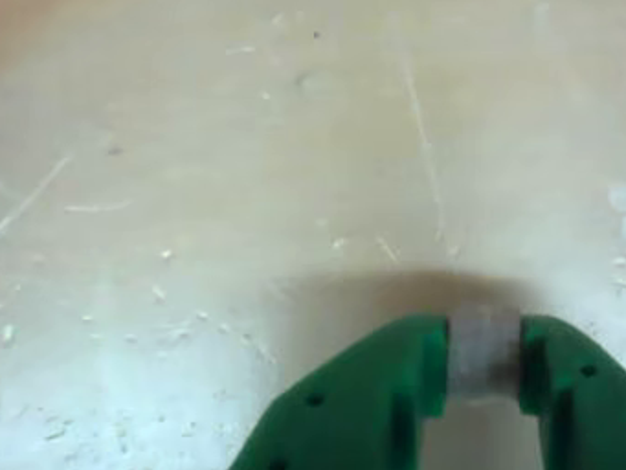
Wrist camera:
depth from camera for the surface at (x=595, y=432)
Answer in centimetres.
~9.1 cm.
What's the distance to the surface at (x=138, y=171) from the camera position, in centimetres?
~15.4 cm.
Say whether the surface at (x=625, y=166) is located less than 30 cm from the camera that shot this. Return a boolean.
True
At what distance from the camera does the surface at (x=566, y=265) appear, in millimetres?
~146 mm.
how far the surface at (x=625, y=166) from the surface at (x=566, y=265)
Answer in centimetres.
~2.7 cm.
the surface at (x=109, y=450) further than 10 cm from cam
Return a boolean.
True
